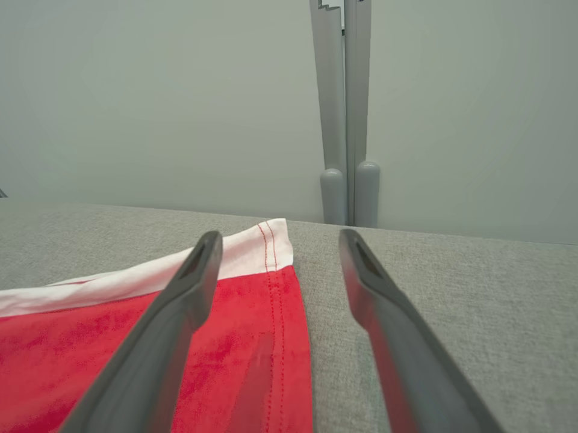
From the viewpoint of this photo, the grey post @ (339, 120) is 42.7 centimeters away.
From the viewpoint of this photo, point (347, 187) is 49.4 centimeters away.
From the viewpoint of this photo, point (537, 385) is 12.8 centimeters away.
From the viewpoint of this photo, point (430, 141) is 41.8 centimeters away.
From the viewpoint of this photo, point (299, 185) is 51.2 centimeters away.
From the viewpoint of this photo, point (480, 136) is 39.7 centimeters away.
